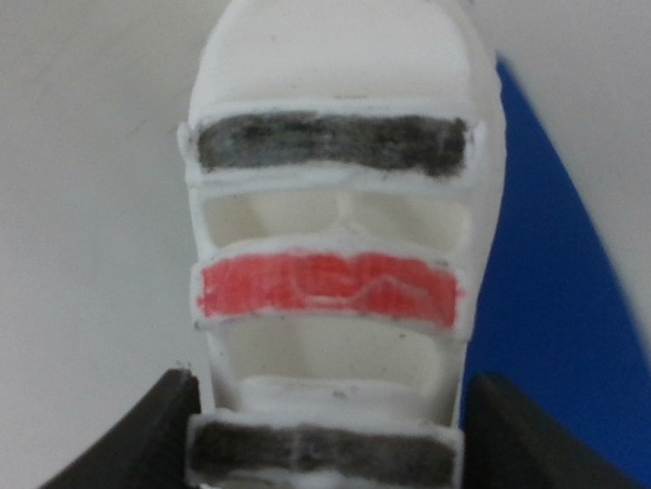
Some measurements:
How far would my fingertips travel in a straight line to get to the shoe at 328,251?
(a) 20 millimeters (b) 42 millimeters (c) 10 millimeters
b
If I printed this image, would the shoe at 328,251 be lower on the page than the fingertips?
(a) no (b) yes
a
